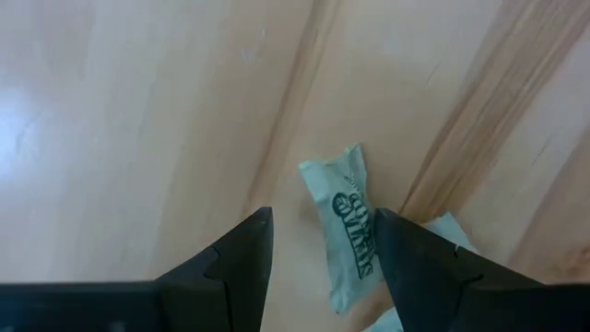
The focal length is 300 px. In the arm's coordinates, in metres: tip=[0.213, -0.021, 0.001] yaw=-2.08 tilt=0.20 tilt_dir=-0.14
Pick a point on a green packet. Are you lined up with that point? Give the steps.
Green packet: pixel (335, 178)
Spot straight below the gripper: (325, 220)
Offset right in the picture ~ 0.003 m
Offset up in the picture ~ 0.015 m
Picture right, in the arm's axes = (cos(yaw), sin(yaw)) = (cos(-2.08), sin(-2.08)) = (-0.487, -0.873)
Picture up, in the arm's axes = (-sin(yaw), cos(yaw)) = (0.873, -0.487)
Move = offset right * picture right + offset up * picture up = 0.003 * (-0.487, -0.873) + 0.015 * (0.873, -0.487) = (0.012, -0.010) m
Target = tip + move = (0.213, -0.021) + (0.012, -0.010) = (0.225, -0.031) m
Length of the move = sqrt(0.012**2 + (-0.010)**2) = 0.016 m
Lined up (within 0.02 m)? 0.016 < 0.02, so yes
